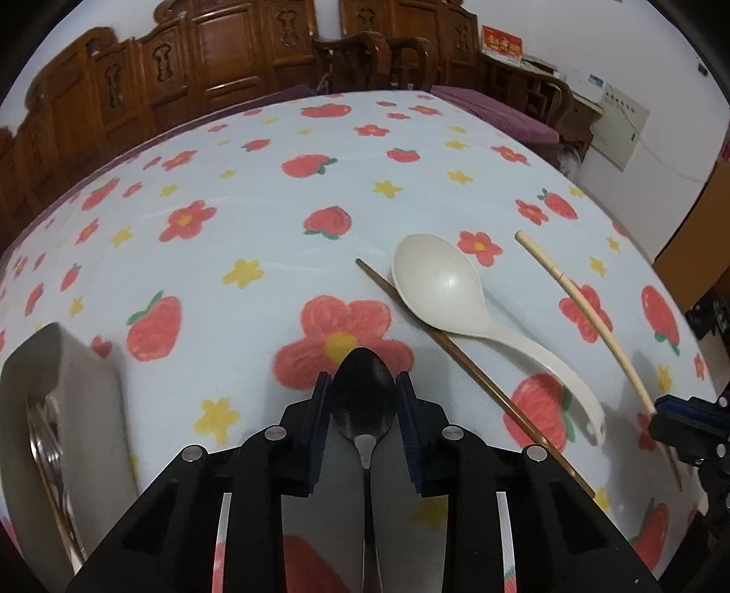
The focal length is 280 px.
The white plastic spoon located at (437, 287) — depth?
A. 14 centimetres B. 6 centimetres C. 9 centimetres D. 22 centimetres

A.

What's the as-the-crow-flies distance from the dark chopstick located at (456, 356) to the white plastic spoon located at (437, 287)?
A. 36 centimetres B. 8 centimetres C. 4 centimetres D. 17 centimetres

C.

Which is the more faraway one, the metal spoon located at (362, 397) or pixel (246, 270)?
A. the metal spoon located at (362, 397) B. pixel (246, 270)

B.

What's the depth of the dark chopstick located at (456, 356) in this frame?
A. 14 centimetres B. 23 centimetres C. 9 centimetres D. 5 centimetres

A.

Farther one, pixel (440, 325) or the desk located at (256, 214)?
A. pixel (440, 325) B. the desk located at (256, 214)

B.

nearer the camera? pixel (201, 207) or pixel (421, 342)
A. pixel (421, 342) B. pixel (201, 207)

A.

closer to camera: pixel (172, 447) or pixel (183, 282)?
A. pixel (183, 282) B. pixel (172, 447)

B.

